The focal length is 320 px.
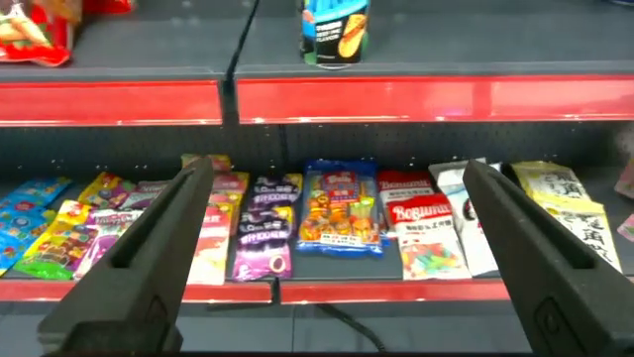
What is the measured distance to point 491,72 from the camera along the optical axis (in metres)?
0.286

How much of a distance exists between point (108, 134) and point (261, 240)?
431 millimetres

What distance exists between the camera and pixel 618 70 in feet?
0.938

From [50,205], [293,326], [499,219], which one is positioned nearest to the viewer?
[499,219]

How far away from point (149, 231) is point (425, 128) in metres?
0.695

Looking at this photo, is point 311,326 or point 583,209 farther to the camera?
point 311,326

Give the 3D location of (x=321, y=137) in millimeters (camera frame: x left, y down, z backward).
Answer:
(-10, -107, -718)

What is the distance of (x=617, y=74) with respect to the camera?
288 mm

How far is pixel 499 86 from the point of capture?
0.951ft

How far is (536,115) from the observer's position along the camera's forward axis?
0.983 ft

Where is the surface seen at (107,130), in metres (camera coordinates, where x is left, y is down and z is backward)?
(0.465, -0.125, -0.726)

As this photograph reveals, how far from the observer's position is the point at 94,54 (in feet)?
1.099

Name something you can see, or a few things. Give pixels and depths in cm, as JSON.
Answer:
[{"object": "flat snack bags", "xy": [337, 202], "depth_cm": 67.3}]

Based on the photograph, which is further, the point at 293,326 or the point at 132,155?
the point at 293,326

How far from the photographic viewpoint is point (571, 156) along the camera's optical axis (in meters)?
0.771

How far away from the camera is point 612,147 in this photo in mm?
755

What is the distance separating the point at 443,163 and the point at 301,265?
1.363 feet

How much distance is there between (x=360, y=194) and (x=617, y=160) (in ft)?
2.088
